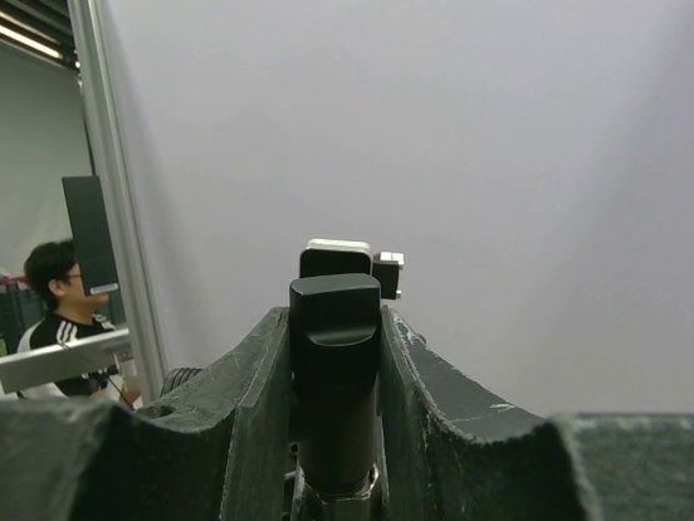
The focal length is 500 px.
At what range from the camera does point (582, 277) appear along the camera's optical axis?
61.0cm

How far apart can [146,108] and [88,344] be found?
0.548m

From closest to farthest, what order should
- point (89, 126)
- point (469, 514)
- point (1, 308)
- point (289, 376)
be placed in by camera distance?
point (469, 514), point (289, 376), point (89, 126), point (1, 308)

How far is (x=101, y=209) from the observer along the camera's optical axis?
93.5 centimetres

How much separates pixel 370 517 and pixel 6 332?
302.0 cm

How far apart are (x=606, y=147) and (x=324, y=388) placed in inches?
23.30

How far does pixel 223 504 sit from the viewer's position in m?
0.060

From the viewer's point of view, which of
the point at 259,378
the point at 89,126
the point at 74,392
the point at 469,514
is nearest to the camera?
the point at 469,514

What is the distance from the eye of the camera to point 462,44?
61.5 cm

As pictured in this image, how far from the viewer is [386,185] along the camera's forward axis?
0.633m

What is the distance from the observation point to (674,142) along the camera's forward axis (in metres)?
0.588

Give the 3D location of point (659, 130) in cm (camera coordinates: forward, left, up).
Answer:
(59.0, -37.4, 15.6)

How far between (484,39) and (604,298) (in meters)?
0.353

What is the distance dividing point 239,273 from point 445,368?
1.935 ft

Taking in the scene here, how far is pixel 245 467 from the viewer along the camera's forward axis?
0.066 m

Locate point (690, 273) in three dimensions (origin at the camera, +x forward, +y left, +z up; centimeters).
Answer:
(59.4, -41.4, -1.6)

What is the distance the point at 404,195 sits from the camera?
2.071 feet

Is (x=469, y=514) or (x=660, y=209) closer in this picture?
(x=469, y=514)

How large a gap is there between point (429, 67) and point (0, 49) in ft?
11.197

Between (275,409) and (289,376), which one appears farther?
(289,376)

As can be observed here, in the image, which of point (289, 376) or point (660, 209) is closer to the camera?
point (289, 376)

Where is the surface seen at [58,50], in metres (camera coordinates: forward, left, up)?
(3.485, 2.075, 1.506)

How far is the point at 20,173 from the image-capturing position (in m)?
2.891
